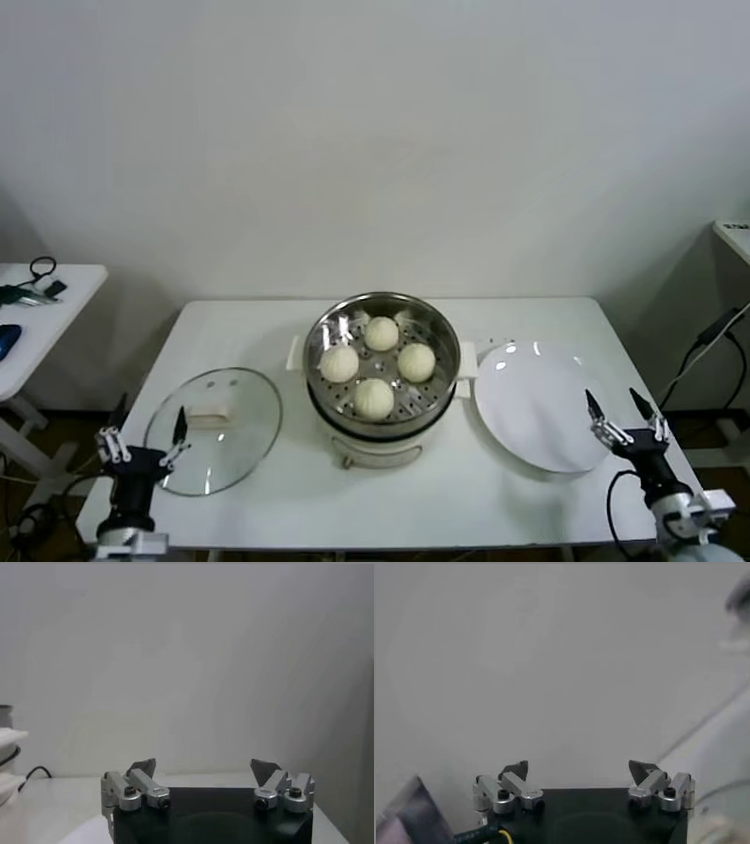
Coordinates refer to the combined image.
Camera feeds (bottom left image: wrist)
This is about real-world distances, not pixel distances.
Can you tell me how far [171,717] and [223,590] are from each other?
32.9cm

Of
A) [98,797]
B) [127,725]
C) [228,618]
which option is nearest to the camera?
[98,797]

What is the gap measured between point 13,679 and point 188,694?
1.503 ft

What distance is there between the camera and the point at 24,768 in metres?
0.681

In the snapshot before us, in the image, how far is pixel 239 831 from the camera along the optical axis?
0.397 ft

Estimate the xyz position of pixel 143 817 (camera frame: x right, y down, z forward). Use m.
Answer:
(-0.023, 0.061, 0.133)

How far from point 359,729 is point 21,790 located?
2.759 ft

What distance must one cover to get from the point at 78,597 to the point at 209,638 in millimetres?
335

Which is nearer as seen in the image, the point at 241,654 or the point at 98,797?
the point at 98,797

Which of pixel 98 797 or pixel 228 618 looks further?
pixel 228 618

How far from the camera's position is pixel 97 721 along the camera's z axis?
0.649m

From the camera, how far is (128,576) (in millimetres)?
597

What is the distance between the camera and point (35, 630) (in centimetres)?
63.2

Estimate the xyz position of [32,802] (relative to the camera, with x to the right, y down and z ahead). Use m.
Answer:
(-0.335, 0.214, 0.542)

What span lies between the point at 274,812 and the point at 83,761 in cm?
62.4

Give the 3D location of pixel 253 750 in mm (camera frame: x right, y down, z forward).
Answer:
(168, 116, 627)

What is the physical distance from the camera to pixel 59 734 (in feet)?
2.169

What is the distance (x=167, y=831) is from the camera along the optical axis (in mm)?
121

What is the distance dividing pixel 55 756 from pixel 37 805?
0.534 ft

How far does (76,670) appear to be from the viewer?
0.636 metres

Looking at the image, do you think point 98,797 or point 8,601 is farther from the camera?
point 8,601

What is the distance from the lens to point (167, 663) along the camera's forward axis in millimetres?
615

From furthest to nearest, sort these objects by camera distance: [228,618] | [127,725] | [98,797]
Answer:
[127,725] → [228,618] → [98,797]
